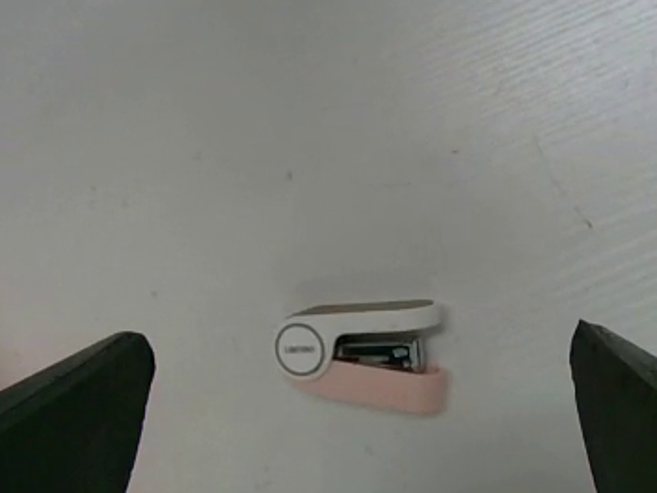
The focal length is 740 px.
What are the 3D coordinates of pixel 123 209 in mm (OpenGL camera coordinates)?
(-93, 17, -346)

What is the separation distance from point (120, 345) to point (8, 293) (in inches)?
10.52

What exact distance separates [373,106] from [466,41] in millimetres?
45

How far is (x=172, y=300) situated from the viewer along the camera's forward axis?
0.338m

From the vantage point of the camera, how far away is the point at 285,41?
1.015 ft

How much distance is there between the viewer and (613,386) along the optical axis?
0.119m

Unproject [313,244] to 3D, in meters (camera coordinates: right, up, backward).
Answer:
(-0.006, 0.001, -0.309)

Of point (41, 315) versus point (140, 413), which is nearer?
point (140, 413)

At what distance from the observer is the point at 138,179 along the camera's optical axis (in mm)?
342

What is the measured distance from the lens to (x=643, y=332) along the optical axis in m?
0.260

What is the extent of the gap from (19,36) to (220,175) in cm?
13.0

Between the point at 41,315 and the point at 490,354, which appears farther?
the point at 41,315

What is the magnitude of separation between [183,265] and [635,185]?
0.637 feet

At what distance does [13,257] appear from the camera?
374mm

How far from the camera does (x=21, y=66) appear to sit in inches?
14.38

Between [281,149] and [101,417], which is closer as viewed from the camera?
[101,417]

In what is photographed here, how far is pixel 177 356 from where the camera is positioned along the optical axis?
0.339 metres

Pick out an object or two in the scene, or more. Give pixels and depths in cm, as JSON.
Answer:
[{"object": "sharpener", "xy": [360, 356], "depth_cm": 28.0}]
